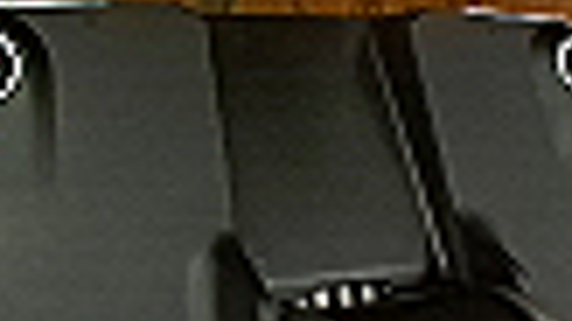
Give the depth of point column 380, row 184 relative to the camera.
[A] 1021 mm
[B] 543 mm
B

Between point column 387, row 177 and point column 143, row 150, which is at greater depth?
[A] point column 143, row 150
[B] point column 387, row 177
B

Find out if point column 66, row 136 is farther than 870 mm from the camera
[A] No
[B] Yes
A

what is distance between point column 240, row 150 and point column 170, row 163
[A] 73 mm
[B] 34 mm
A

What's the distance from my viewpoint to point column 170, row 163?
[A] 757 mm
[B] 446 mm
B

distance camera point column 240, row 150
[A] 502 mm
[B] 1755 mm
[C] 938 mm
A

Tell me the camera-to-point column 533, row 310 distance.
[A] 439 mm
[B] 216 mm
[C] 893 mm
A

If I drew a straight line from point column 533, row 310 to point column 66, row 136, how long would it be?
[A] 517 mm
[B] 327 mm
B

